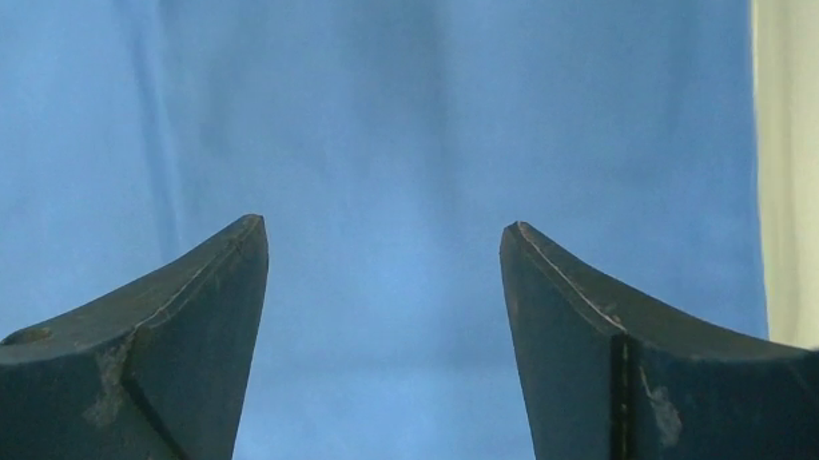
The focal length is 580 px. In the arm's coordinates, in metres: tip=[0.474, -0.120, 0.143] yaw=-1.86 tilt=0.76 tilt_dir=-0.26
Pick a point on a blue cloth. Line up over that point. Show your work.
Blue cloth: pixel (386, 39)
Where the gripper would land: (395, 171)
Error right in the image ≈ -0.004 m
Error up in the image ≈ 0.062 m
Image right, in the arm's axes = (cos(yaw), sin(yaw)) = (cos(-1.86), sin(-1.86)) = (-0.285, -0.958)
Image up, in the arm's axes = (-sin(yaw), cos(yaw)) = (0.958, -0.285)
Move = error right × image right + error up × image up = -0.004 × (-0.285, -0.958) + 0.062 × (0.958, -0.285) = (0.061, -0.014) m
Goal = tip + move = (0.474, -0.120) + (0.061, -0.014) = (0.535, -0.134) m
Distance to move = √(0.061² + (-0.014)²) = 0.063 m
Lined up before the move (within 0.02 m)? 0.063 ≥ 0.02, so no
